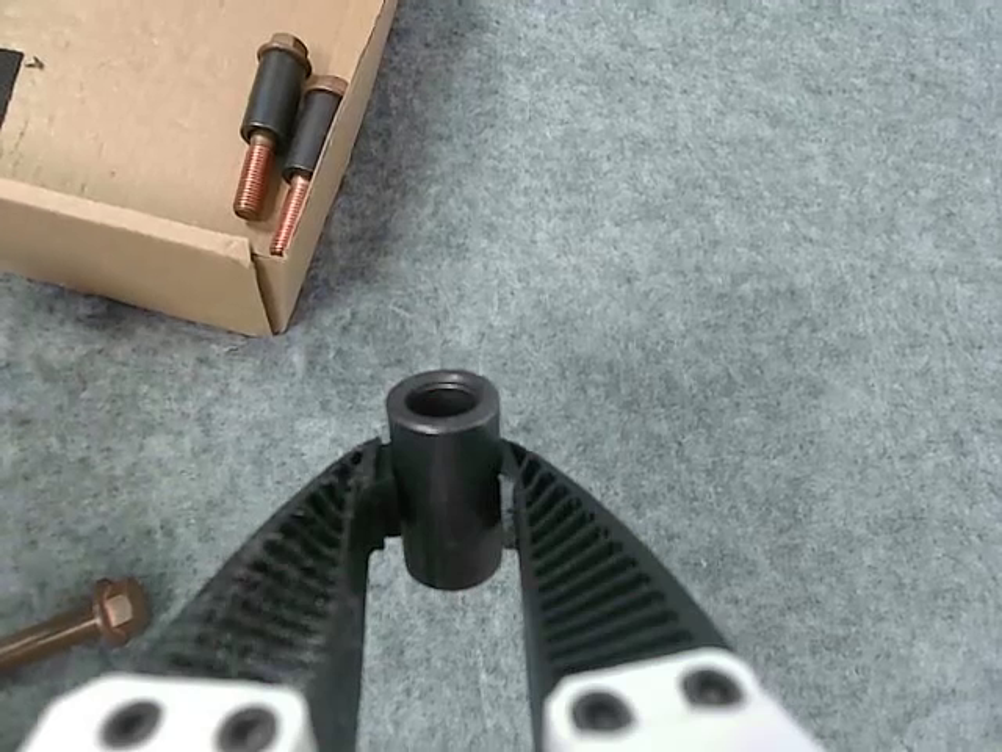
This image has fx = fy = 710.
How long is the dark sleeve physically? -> Roughly 4.1 cm.
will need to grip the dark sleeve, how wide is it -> Roughly 1.8 cm.
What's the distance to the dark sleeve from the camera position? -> Roughly 12.7 cm.
